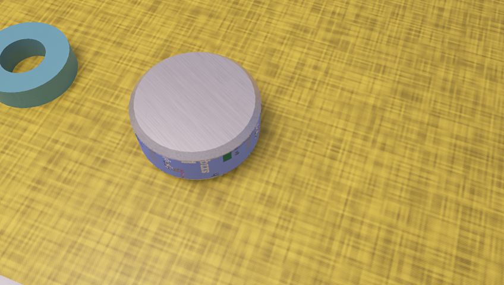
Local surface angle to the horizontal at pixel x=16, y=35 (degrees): 0°
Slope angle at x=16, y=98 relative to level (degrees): 90°
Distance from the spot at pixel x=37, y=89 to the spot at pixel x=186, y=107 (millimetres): 112 mm
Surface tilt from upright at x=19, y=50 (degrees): 0°
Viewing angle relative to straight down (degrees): 30°
